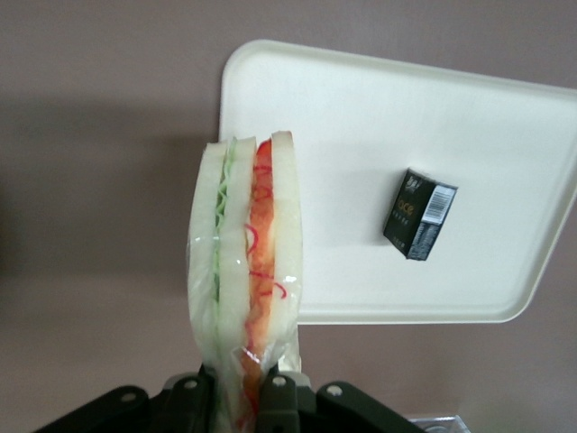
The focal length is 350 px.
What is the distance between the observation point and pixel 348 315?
1.284ft

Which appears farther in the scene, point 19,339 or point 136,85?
point 19,339

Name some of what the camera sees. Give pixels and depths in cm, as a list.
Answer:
- small dark box [420,216]: 30.1 cm

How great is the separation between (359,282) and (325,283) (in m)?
0.037

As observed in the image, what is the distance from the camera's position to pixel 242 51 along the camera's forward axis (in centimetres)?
28.2

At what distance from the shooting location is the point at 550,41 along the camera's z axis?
0.321 m

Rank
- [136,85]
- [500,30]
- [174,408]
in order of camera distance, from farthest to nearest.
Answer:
1. [500,30]
2. [136,85]
3. [174,408]

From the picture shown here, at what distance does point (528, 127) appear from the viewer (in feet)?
1.130

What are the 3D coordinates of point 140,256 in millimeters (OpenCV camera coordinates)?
(-144, 34, 333)

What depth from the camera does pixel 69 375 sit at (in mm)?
366

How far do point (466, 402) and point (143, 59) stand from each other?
56.9 centimetres

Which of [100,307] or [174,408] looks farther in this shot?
[100,307]

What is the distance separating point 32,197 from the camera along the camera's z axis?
0.973ft

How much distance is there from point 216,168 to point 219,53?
17.1 centimetres

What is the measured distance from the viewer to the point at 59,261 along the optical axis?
1.051 feet

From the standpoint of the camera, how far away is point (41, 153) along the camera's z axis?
0.286 m

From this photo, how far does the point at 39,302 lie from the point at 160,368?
137mm

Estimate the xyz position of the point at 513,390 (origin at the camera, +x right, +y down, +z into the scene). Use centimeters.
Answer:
(31.7, 24.1, 49.5)
